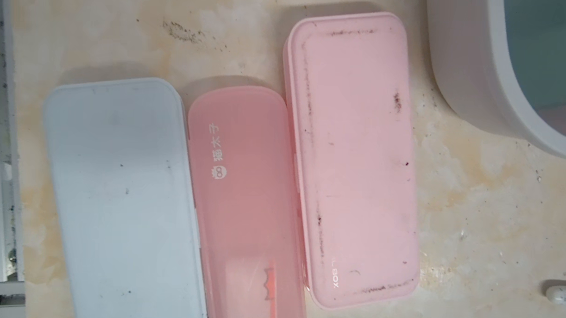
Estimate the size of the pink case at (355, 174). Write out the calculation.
Actual size ≈ 19.9 cm
Opposite edges: (342, 16), (366, 302)
Apparent size = √((366 − 342)² + (302 − 16)²) = 287 px
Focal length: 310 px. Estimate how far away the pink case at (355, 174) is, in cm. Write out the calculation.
Distance = focal length × actual size ÷ apparent size = 310 × 19.9 ÷ 287 = 21.5 cm
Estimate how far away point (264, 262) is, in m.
0.239
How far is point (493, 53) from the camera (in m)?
0.169
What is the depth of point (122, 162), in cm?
21.3
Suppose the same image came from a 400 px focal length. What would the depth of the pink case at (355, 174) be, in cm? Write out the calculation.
Distance = focal length × actual size ÷ apparent size = 400 × 19.9 ÷ 287 = 27.7 cm
